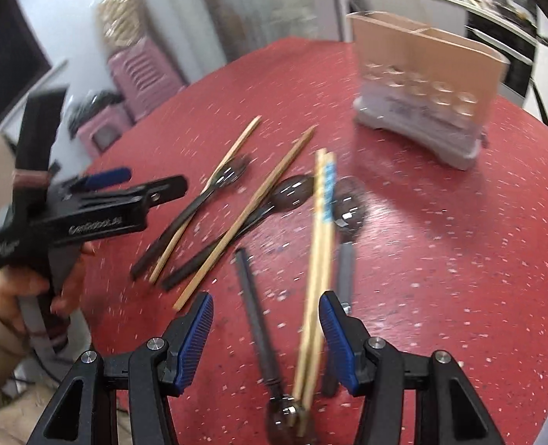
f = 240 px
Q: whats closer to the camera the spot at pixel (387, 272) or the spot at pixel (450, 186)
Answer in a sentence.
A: That's the spot at pixel (387, 272).
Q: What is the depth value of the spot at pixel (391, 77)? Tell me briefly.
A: About 182 mm from the camera.
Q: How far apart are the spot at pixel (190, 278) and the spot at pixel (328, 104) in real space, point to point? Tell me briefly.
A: Straight line: 273 mm.
